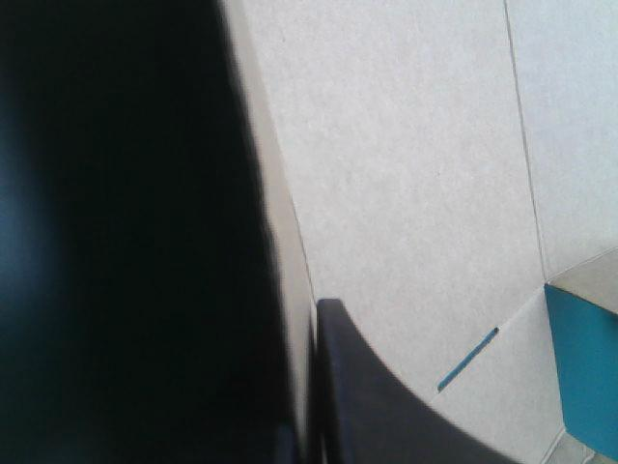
Pixel column 442, row 241 is less than 0.5m from camera, true?
[a] Yes
[b] No
a
How much distance separates the camera from pixel column 553, row 331?
[a] 0.657m
[b] 0.299m
[c] 0.973m
[d] 0.443m
b
Do you think pixel column 283, row 390 or pixel column 305, row 177 is closer to the camera?
[a] pixel column 305, row 177
[b] pixel column 283, row 390
b
depth of pixel column 575, row 133
[a] 0.181m
[b] 0.321m
[c] 0.570m
[d] 1.011m
b
Which is the closer of the two, pixel column 550, row 308 or pixel column 367, row 233?
[a] pixel column 367, row 233
[b] pixel column 550, row 308
a
For the log: distance between pixel column 553, row 331 and pixel column 283, row 390?
[a] 0.275m
[b] 0.186m
[c] 0.407m
a
Distance between pixel column 367, row 233 and pixel column 550, row 308 please
[a] 0.655m
[b] 0.088m
[c] 0.171m
[d] 0.335m
c
